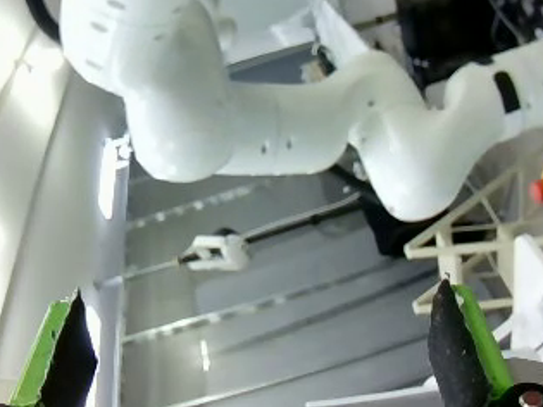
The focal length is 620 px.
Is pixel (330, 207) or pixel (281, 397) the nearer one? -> pixel (281, 397)
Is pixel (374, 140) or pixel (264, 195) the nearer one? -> pixel (374, 140)
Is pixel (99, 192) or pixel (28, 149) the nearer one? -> pixel (28, 149)
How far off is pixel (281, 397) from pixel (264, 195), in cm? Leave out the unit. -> 176
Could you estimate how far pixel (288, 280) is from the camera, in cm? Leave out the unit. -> 409
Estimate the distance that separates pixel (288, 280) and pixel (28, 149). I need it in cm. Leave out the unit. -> 183
